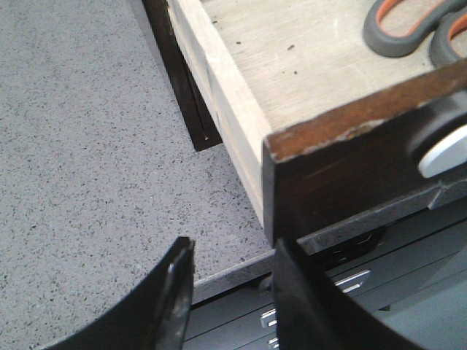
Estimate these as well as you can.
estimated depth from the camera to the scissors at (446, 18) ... 19cm
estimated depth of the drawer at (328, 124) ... 9cm
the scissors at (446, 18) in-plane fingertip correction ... 12cm to the right; 7cm up
